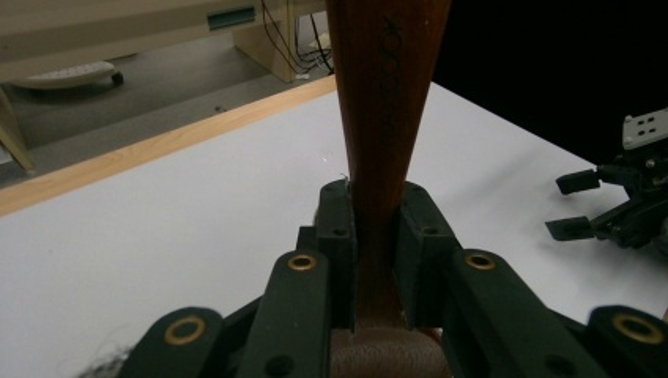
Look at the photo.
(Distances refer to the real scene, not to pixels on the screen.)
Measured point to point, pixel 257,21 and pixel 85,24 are 0.66 meters apart.
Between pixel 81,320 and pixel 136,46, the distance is 1.31 meters.
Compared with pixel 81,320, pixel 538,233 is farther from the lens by 0.09 meters.
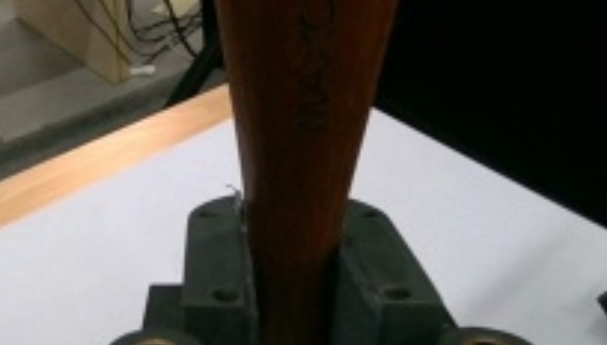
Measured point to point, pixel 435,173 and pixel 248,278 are 0.53 meters apart.
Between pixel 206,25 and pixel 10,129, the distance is 0.58 meters.
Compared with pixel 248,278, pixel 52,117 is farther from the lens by 1.61 meters.
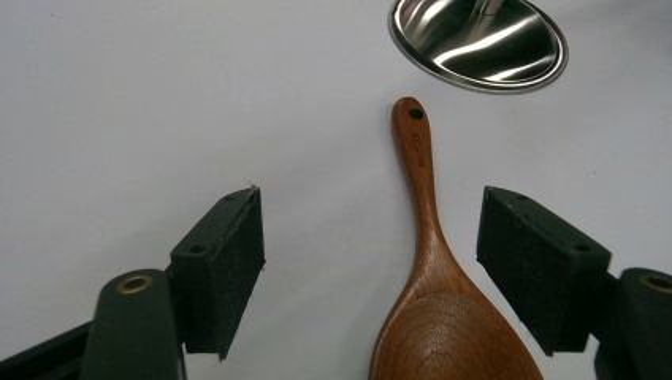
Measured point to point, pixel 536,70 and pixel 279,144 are 0.20 meters apart.
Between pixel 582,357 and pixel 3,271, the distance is 0.28 meters.
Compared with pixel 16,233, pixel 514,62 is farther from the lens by 0.09 meters.
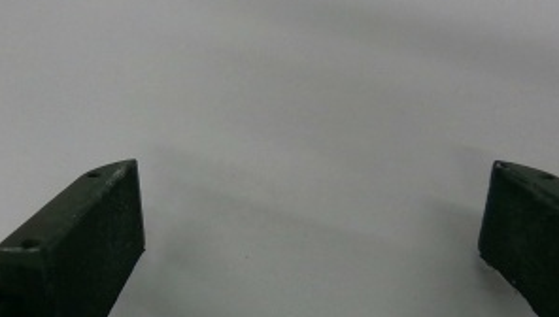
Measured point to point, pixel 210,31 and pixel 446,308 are 0.11 meters apart.
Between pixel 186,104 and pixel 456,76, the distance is 0.08 meters.
